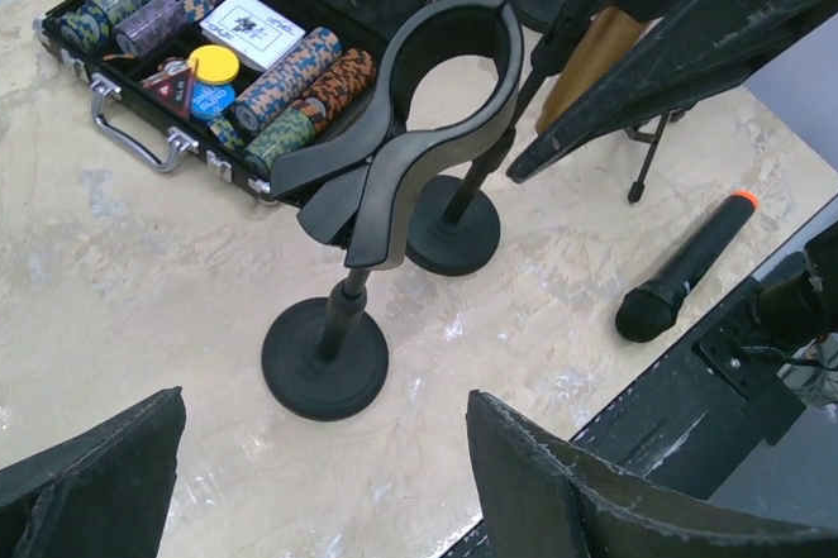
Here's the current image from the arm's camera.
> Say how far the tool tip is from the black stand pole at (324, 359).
31.8 cm
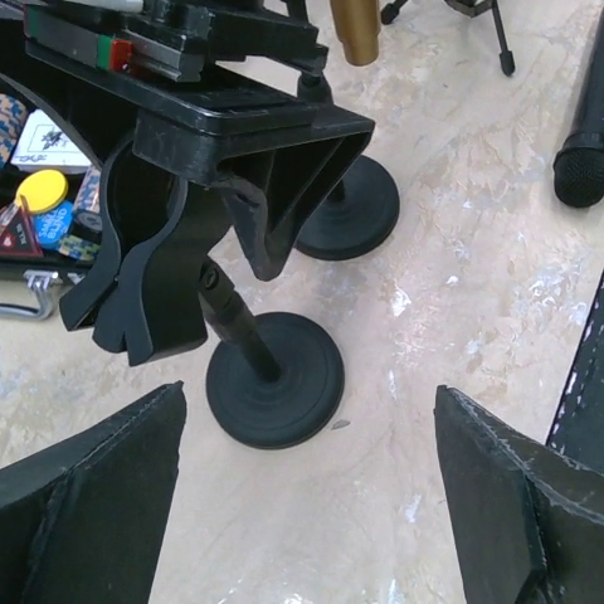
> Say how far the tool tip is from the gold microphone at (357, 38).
29.7 cm
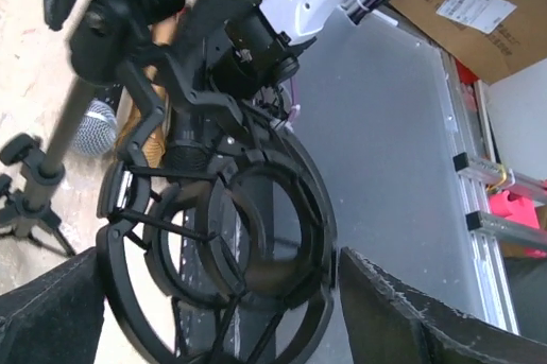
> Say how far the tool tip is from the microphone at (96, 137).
32.1 cm
